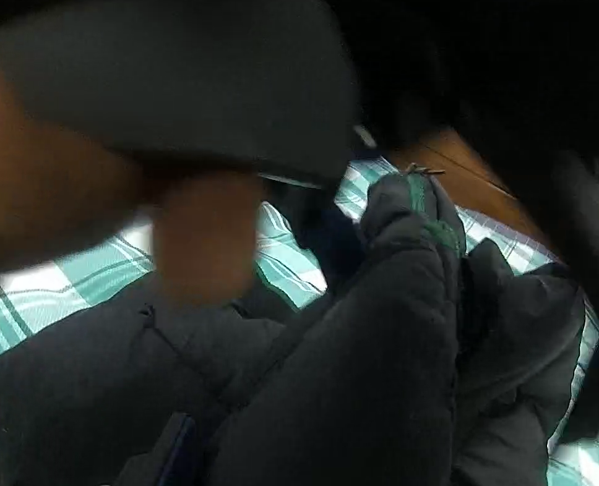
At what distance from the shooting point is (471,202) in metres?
1.579

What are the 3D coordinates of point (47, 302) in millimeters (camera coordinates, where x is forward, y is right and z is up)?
(225, -176, -34)

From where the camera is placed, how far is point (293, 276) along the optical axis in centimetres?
48.2

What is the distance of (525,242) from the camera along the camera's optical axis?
126.4 cm

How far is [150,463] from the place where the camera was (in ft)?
0.249

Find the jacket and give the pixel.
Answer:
[344, 450]

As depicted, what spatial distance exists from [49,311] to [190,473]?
0.639 feet

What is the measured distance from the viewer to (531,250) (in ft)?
4.024

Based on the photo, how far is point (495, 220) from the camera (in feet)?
4.545

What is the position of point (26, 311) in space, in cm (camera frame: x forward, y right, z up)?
(20.8, -18.4, -3.7)

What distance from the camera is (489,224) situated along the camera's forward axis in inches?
51.38

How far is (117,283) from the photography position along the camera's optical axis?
27.9 centimetres
